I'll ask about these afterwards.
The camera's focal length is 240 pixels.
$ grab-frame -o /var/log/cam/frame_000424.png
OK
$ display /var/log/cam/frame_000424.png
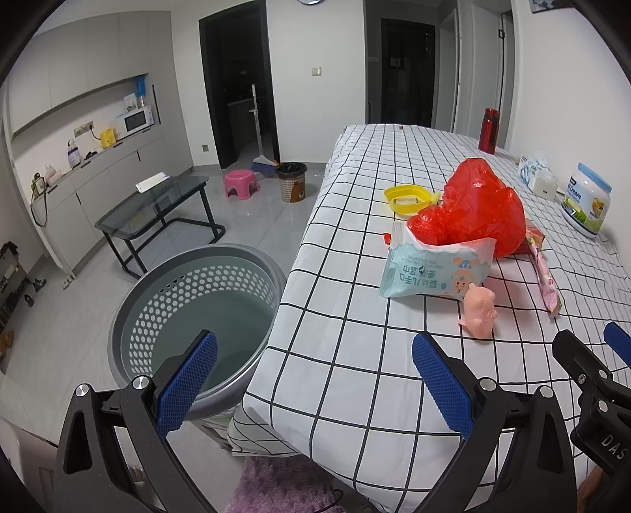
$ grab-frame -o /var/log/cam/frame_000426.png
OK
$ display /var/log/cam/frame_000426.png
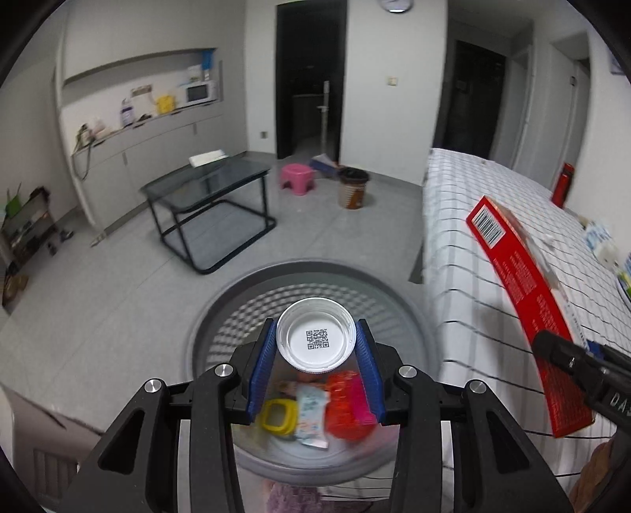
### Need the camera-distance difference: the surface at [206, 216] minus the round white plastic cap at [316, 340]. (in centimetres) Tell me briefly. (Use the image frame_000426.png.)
I'd say 160.6 cm.

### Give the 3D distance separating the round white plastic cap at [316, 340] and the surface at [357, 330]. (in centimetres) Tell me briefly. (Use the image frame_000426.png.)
It's about 2.3 cm.

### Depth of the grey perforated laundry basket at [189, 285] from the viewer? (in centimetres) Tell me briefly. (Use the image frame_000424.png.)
37.8 cm, roughly.

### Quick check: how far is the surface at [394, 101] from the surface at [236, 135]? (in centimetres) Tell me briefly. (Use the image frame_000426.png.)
Somewhere around 185.7 cm.

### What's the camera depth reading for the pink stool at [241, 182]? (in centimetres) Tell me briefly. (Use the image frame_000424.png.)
I'd estimate 192.3 cm.

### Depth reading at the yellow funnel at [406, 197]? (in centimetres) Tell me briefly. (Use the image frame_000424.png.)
It's 38.5 cm away.

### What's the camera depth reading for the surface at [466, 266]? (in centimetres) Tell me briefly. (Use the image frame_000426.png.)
That's 27.9 cm.

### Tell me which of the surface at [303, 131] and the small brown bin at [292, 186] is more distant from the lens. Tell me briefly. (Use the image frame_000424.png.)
The surface at [303, 131] is further.

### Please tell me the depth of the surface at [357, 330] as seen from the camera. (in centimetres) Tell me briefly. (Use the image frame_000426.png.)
The camera is 11.7 cm from the surface at [357, 330].

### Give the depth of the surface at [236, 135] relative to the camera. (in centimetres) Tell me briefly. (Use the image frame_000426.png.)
Depth: 254.8 cm.

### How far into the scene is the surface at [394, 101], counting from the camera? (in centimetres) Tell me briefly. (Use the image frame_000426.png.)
Roughly 178.1 cm from the viewpoint.

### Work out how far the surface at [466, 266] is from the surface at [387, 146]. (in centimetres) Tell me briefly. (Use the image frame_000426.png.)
223.3 cm or so.

